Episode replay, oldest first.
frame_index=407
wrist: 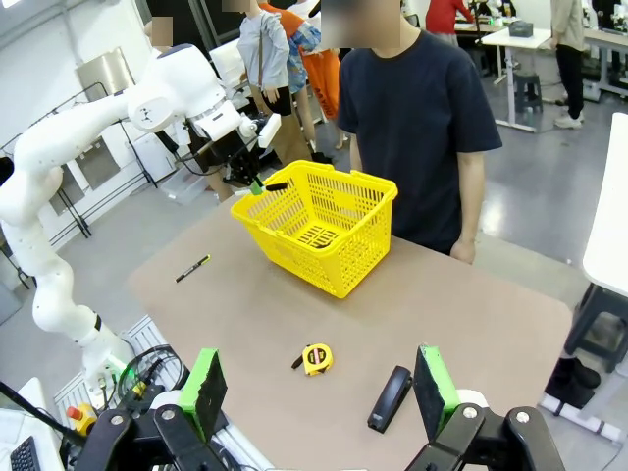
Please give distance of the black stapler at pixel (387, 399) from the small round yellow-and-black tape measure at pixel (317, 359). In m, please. 0.178 m or so.
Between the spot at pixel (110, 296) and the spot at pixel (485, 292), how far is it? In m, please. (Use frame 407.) I'd say 2.828 m.
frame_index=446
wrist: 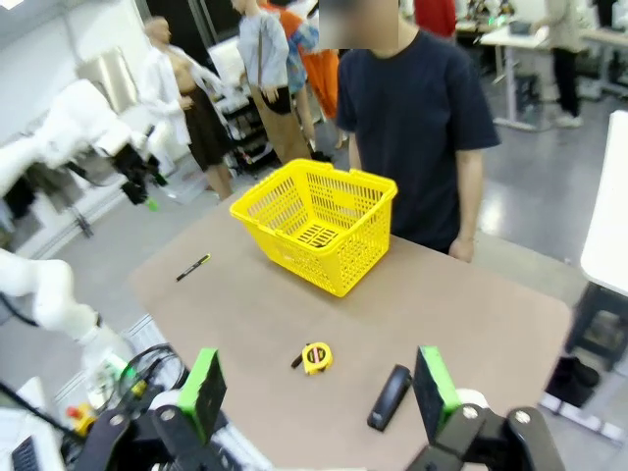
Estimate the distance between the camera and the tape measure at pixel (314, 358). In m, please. The tape measure at pixel (314, 358) sits about 0.684 m away.
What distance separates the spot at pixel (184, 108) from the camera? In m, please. Approximately 2.123 m.
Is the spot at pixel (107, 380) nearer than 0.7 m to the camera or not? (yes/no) No
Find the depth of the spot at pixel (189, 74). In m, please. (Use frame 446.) 2.173 m from the camera.
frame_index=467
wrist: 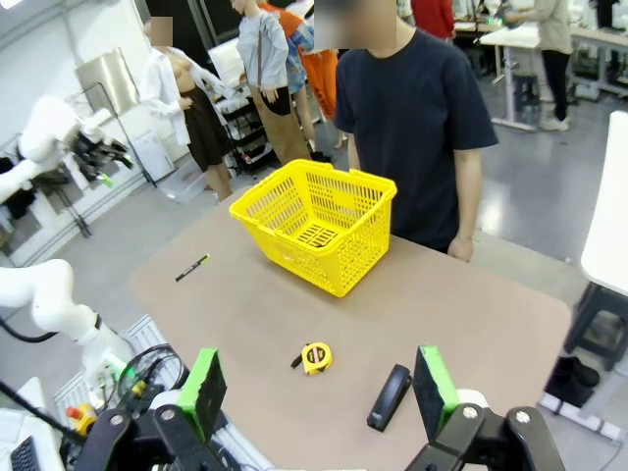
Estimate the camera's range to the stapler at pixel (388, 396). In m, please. I'd say 0.553 m.
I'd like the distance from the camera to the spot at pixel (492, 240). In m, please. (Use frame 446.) That's 2.023 m.
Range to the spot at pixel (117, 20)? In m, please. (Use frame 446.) Close to 3.219 m.
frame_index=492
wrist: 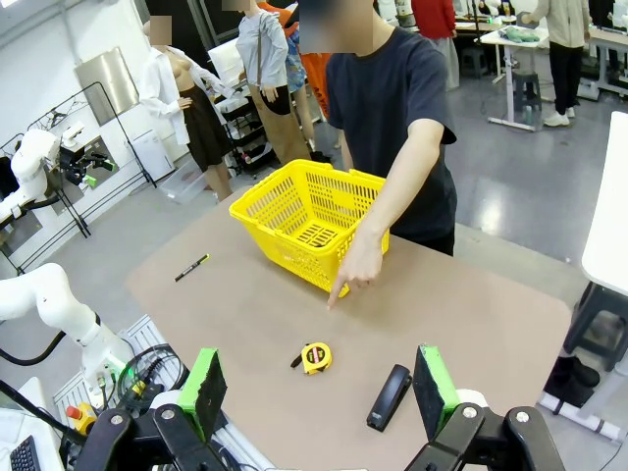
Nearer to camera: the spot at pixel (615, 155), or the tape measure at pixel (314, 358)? the tape measure at pixel (314, 358)
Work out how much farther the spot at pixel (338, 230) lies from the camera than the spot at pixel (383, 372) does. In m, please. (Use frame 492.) Just about 0.340 m.
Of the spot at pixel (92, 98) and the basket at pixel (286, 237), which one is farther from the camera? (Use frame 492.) I'd go with the spot at pixel (92, 98).
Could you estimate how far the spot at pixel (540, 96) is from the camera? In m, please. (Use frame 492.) That's 2.948 m.
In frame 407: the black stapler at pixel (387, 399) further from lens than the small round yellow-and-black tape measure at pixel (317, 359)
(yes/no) No
